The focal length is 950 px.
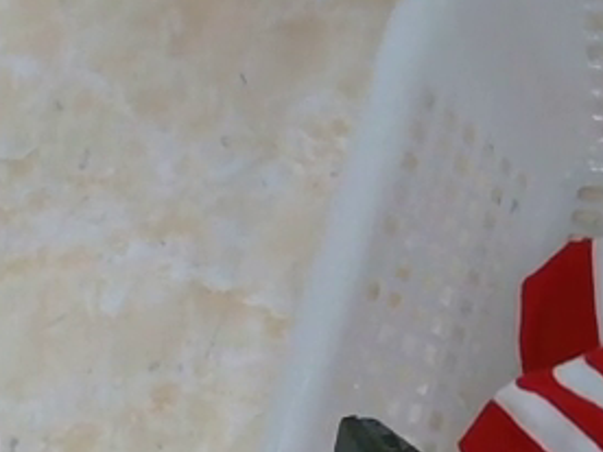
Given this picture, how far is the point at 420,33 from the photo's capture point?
0.30 meters

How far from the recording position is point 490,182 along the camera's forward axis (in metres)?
0.34

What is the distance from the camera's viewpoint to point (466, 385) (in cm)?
34.0

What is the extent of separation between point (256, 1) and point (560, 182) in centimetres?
17.5

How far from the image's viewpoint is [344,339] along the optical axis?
0.923 feet

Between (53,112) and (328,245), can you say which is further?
(53,112)

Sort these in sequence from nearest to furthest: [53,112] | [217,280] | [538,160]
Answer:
[538,160], [217,280], [53,112]

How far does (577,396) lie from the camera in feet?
1.00

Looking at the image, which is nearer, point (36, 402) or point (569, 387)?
point (569, 387)

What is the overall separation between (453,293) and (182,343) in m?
0.14

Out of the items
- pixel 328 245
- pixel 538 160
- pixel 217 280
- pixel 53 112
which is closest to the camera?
pixel 328 245

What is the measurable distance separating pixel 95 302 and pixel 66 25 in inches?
6.21

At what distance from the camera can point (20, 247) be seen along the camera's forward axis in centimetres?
46.9

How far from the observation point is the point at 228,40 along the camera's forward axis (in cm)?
45.8

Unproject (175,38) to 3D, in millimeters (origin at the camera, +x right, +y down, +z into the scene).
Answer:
(-63, -92, 470)

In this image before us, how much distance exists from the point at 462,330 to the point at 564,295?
0.04 meters

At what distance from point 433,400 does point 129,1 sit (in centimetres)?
27.4

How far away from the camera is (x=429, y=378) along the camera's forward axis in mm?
321

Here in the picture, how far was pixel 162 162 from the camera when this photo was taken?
17.76 inches

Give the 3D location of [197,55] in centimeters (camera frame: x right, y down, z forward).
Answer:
(-5.1, -8.2, 46.2)

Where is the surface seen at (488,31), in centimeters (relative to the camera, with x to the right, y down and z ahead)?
(5.7, -6.0, 31.0)

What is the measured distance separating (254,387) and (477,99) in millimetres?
155
